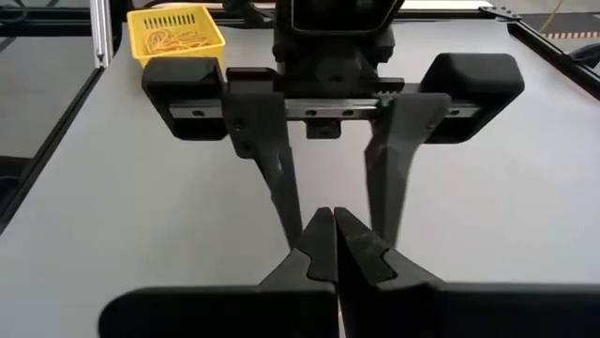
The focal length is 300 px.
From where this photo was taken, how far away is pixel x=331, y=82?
16.0 centimetres

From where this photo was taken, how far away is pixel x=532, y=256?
25.9 centimetres

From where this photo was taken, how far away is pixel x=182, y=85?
13.8 centimetres

